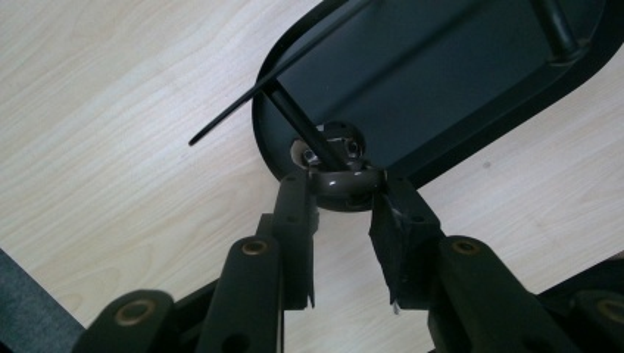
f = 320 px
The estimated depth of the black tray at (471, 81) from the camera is 25.6 cm.
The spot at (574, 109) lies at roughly 26.6 cm from the camera.
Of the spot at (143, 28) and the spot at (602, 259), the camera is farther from the spot at (602, 259).
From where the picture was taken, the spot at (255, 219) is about 28.4 cm away.
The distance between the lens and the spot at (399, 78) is 25.3 cm.
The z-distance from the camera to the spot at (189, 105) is 25.3 cm.
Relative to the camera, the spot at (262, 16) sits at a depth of 23.7 cm.
